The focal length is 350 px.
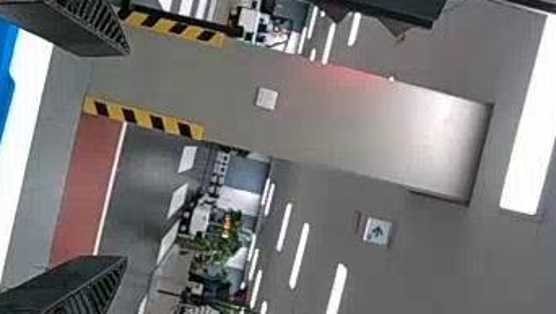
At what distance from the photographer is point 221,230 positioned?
31.781 feet

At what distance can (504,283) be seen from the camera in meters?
2.02

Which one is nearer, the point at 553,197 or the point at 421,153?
the point at 553,197

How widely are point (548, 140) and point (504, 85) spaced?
1.993 feet

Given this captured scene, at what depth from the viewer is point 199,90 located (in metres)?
2.26

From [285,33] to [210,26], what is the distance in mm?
7994

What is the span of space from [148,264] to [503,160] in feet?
17.55

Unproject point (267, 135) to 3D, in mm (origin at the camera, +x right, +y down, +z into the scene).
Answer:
(-74, -139, 2310)

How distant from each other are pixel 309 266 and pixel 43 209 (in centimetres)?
459.6

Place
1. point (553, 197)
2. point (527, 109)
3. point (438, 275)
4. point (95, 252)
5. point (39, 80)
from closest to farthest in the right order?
point (39, 80) < point (553, 197) < point (527, 109) < point (438, 275) < point (95, 252)

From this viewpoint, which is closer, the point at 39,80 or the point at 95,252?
the point at 39,80

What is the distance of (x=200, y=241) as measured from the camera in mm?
8735

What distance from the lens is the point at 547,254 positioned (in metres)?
1.81

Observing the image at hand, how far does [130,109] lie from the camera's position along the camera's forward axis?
7.278ft

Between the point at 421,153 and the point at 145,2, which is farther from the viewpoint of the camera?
the point at 145,2

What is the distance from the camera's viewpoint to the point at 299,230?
7.23m

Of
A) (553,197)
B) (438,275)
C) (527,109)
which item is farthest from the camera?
(438,275)

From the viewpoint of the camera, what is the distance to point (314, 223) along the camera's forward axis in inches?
245.94

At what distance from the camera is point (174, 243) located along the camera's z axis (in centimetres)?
829.8

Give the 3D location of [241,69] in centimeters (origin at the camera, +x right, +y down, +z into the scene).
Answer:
(-24.2, -57.4, 228.8)

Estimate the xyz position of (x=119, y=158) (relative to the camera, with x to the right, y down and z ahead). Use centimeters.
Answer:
(-151.7, 1.5, 327.0)

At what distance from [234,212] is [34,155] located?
29.991 feet

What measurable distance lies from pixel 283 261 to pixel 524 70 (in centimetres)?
646.6
